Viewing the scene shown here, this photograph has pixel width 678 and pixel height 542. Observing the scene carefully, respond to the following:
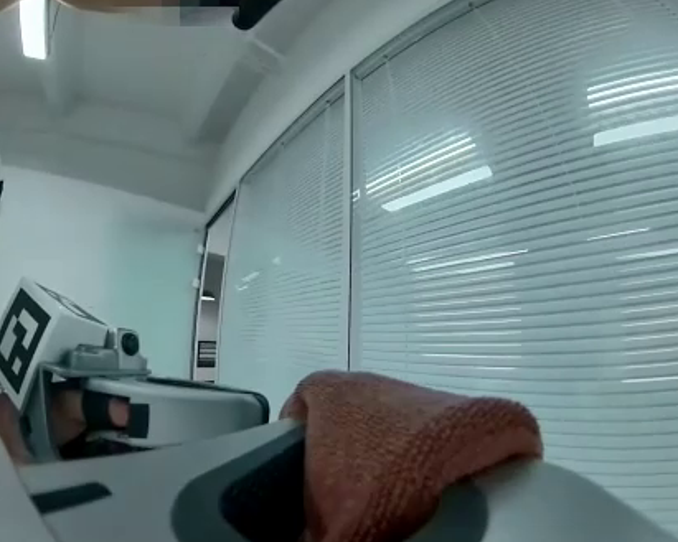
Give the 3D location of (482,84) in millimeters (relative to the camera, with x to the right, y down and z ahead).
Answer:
(362, -485, 515)

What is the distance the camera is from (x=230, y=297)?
1375mm

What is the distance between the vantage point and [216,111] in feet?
7.256

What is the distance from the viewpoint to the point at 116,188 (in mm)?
1816

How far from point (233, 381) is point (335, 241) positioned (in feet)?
3.090

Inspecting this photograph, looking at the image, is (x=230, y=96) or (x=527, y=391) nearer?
(x=527, y=391)

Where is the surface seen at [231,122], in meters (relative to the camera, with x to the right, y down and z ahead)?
(-1.124, -1.597, 2.361)

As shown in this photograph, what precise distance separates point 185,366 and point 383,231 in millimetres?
2208

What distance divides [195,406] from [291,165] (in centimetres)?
121.8

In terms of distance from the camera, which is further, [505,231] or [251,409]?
[505,231]

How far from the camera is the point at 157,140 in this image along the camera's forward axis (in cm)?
214.3

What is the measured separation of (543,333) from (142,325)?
99.61 inches

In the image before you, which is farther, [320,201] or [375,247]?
[320,201]

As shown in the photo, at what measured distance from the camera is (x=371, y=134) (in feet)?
2.560

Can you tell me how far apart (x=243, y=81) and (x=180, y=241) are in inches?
63.51

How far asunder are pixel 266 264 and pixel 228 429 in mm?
1047

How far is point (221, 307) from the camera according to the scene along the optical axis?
144.6cm

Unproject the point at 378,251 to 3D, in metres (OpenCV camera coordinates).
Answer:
(0.106, -0.054, 0.662)

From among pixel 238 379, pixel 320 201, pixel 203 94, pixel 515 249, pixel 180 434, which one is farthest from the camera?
pixel 203 94

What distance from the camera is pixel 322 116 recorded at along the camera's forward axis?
1.064 m

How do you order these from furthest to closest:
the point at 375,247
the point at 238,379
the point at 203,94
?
1. the point at 203,94
2. the point at 238,379
3. the point at 375,247

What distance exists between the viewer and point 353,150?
817 millimetres

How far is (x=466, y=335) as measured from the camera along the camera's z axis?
0.452 metres
